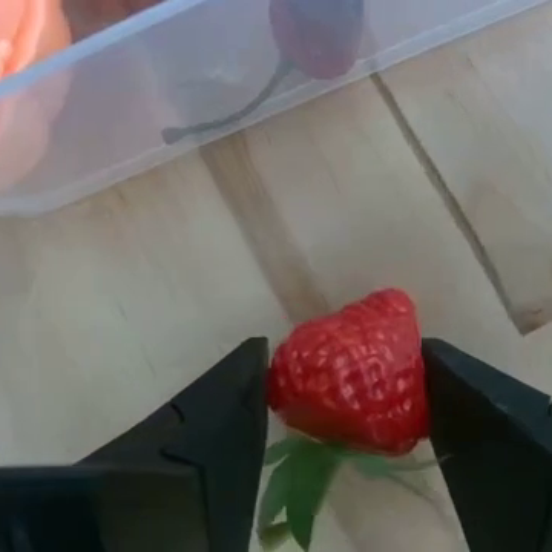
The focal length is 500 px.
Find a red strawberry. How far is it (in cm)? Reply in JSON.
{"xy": [347, 396], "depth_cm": 9.2}
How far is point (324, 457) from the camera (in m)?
0.112
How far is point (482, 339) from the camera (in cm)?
11.0
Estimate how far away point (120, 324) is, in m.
0.121
